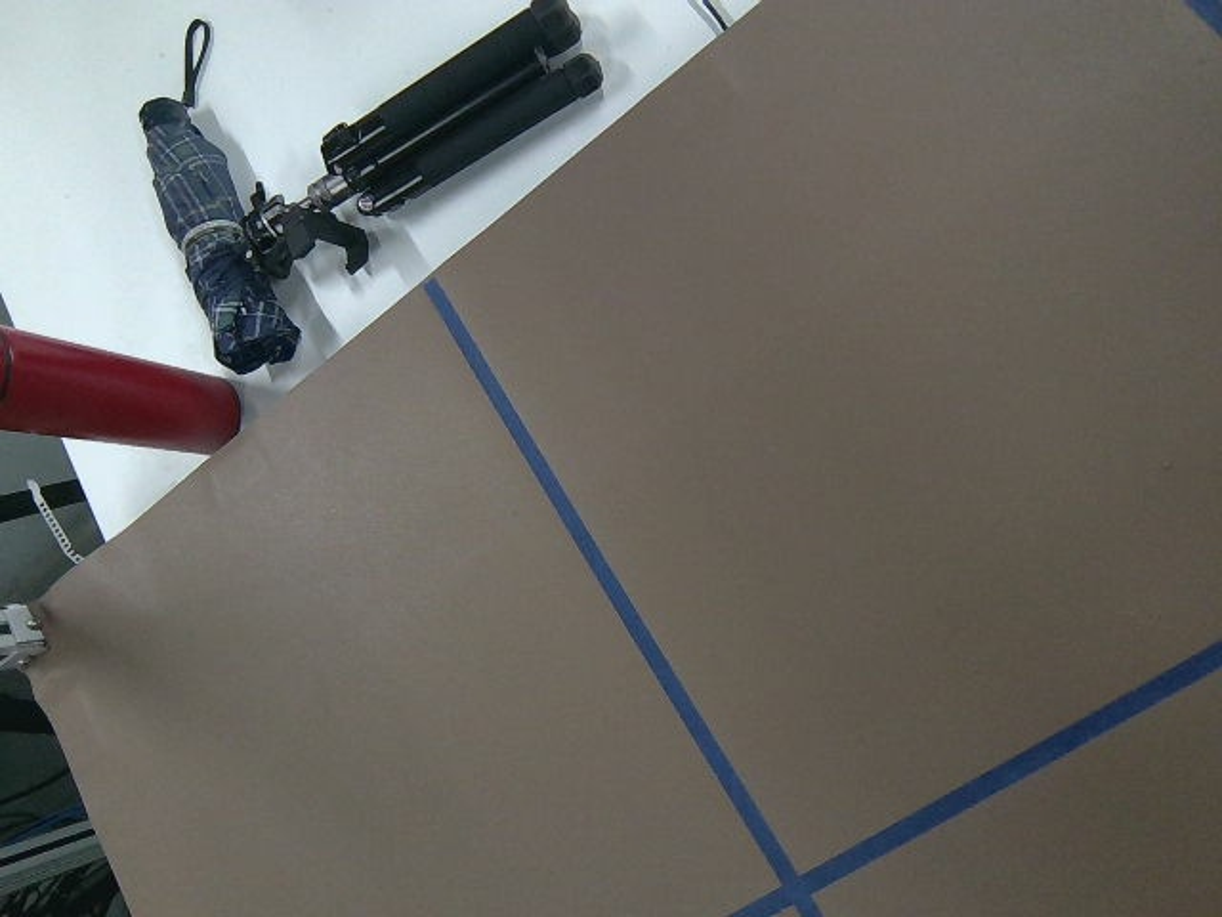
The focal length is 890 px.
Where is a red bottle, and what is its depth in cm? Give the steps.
Position in the image: (96, 392)
Edge pixels: (112, 442), (123, 355)
Span in the image = √((123 - 112)² + (442 - 355)²) = 88 px
Physical span ≈ 6.1 cm
Distance = focal length × physical span / span in the image = 890 × 6.1 / 88 = 61.7 cm
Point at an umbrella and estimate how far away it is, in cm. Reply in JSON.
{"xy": [218, 266], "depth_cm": 66.4}
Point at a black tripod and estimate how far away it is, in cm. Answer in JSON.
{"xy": [461, 104], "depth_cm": 61.9}
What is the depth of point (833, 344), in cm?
46.3
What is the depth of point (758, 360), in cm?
47.5
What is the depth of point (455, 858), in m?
0.512
